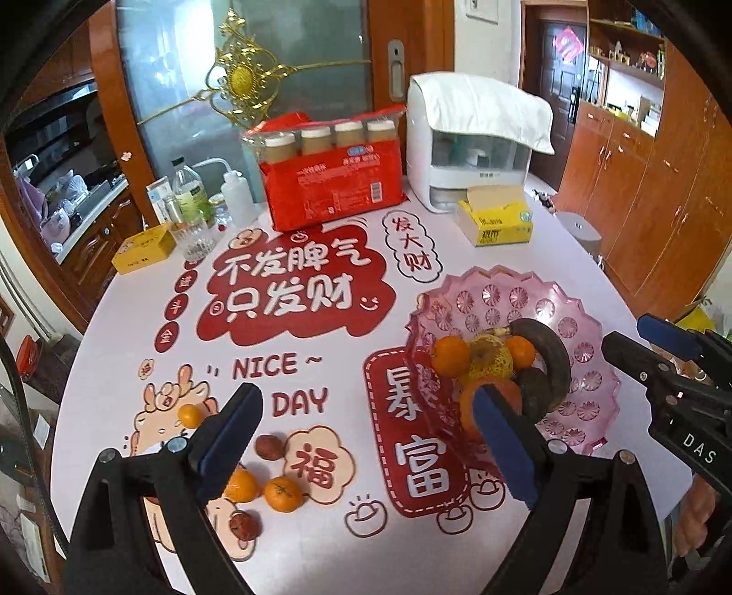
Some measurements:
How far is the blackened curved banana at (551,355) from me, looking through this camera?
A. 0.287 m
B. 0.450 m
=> A
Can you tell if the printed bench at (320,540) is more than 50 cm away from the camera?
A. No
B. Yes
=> A
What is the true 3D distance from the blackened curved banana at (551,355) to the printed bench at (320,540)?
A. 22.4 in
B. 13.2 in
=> B
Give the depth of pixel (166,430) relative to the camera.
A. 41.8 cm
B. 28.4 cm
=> B
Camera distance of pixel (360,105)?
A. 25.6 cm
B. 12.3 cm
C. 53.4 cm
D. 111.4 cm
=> C
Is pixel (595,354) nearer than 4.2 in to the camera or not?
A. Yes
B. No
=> B
